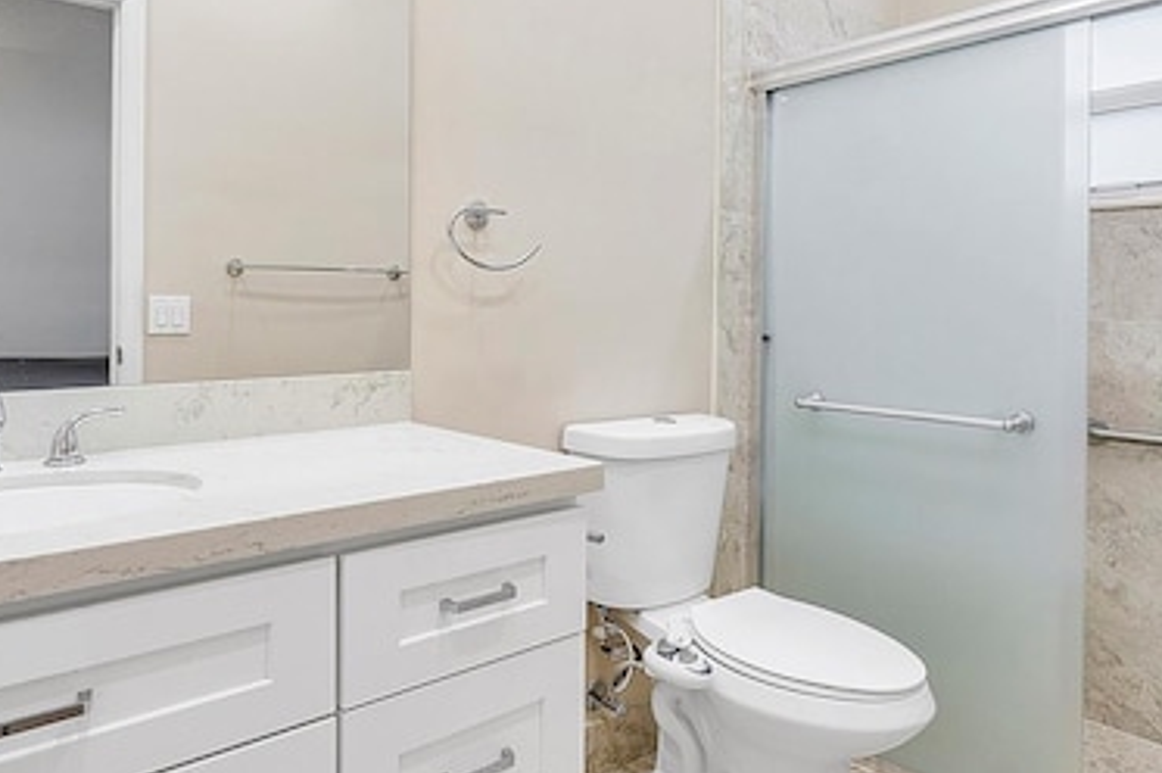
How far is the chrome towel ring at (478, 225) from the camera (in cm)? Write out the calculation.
Opposite edges: (457, 209), (519, 269)
Real size ~ 17.1 cm
Size in pixels = sqrt((519 - 457)**2 + (269 - 209)**2) = 86 px
Focal length ~ 890 px
Depth = focal length * real size / size in pixels = 890 * 17.1 / 86 = 177.0 cm
